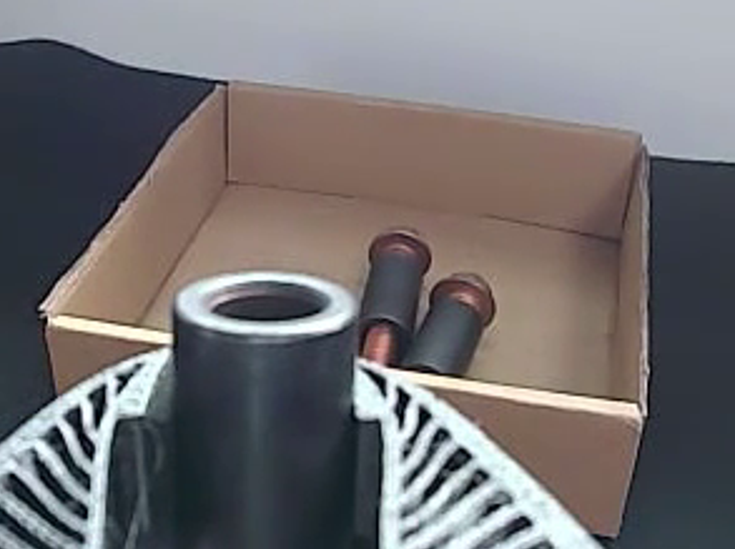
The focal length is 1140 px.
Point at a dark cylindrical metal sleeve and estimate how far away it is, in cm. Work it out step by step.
Position in the image: (262, 412)
Opposite edges: (171, 465), (354, 465)
Size in the image = 354 - 171 = 183 px
Real size ≈ 1.9 cm
Depth = focal length × real size / size in the image = 1140 × 1.9 / 183 = 11.8 cm
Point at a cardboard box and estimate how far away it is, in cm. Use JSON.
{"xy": [279, 176], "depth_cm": 43.3}
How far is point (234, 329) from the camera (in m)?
0.114
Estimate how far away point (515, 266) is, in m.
0.392
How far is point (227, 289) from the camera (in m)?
0.125
